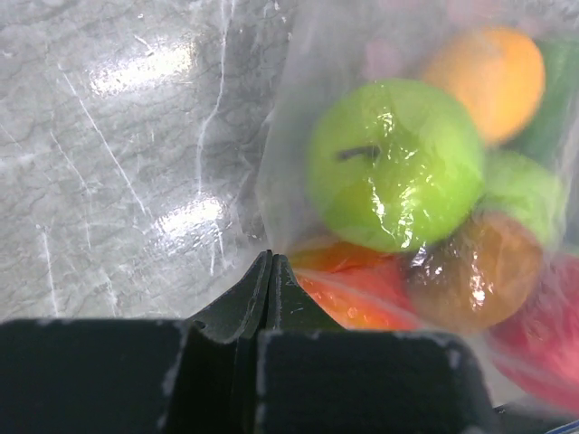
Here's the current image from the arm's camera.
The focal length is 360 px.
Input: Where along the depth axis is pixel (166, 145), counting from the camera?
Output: 8.0 in
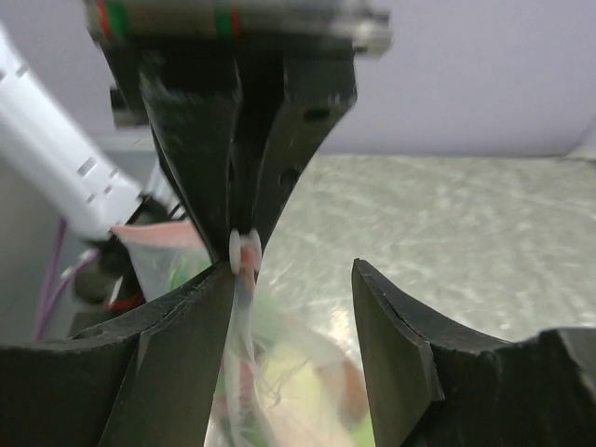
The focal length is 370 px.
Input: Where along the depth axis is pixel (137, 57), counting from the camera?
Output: 3.4 in
